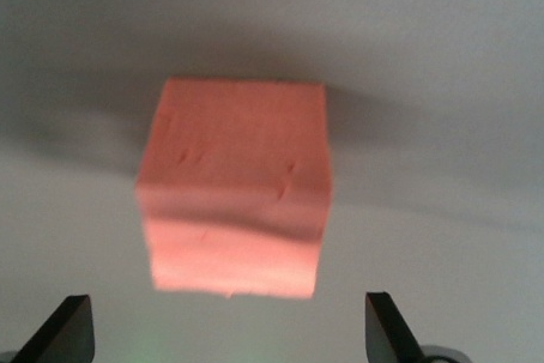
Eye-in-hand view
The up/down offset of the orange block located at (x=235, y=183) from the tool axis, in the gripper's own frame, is 45 mm up.
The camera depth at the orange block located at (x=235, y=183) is 148 mm.
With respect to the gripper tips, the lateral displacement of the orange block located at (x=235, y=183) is 3 mm right.
